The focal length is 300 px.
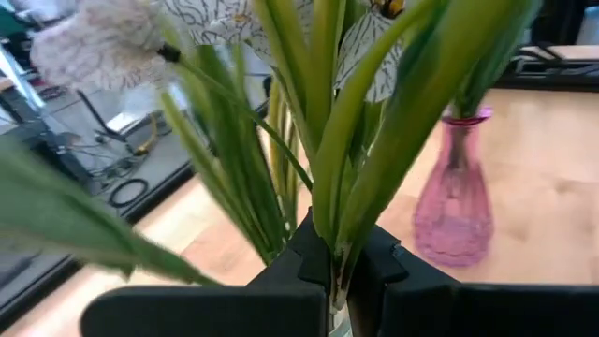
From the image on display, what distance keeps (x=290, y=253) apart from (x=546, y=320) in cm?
4.7

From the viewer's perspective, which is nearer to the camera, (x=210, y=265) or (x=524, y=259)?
(x=524, y=259)

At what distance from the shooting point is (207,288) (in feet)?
0.12

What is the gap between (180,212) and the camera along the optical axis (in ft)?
1.34

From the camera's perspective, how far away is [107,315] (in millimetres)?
35

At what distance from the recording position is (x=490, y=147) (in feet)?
1.23

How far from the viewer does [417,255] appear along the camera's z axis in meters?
0.29

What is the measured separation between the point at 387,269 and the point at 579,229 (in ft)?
1.04

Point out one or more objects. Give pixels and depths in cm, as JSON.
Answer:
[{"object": "bunched green stems", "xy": [329, 225], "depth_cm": 8.5}]

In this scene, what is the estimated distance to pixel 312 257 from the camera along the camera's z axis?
6.8 cm

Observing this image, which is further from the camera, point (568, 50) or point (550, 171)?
point (568, 50)

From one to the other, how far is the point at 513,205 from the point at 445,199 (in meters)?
0.11

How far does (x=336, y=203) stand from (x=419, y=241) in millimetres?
240

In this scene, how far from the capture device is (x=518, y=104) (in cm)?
42.7

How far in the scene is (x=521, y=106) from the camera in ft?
1.38

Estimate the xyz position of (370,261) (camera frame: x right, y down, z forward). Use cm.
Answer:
(1.5, 2.0, 6.7)

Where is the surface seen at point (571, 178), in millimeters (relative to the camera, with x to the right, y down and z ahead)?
(283, 7, 315)
